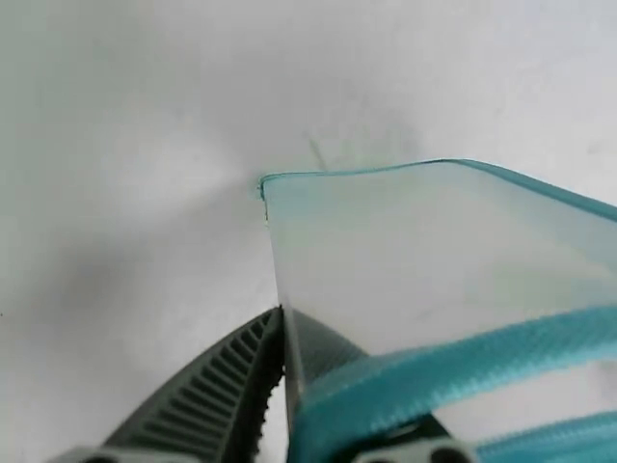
Please report the distance between the lens and the white table at column 117, row 145. Roughly is fine. Answer: 11 in
depth from camera for the point at column 609, row 136
Roughly is fine. Answer: 12 in
Between the point at column 83, row 269 and the point at column 249, row 332, which is nearer the lens? Answer: the point at column 249, row 332
need distance the white table at column 117, row 145 to the point at column 66, row 191
Roughly is fine. Answer: 2 in
Can you tell how far the point at column 66, row 191 is from the camera? Roughly is fine. Answer: 11 in
